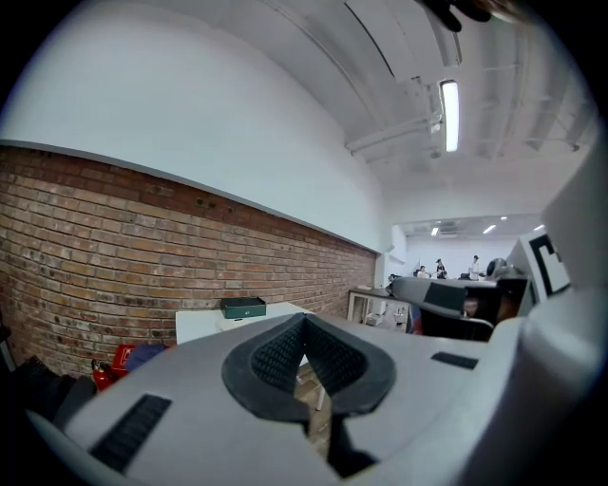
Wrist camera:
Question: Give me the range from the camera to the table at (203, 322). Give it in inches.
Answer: 22.5

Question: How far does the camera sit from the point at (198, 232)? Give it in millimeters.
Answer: 713

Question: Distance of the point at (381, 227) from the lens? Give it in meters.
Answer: 2.905

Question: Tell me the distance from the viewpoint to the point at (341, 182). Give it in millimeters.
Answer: 1667

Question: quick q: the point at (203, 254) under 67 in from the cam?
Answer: Yes.

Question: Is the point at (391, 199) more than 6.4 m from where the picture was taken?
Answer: No.

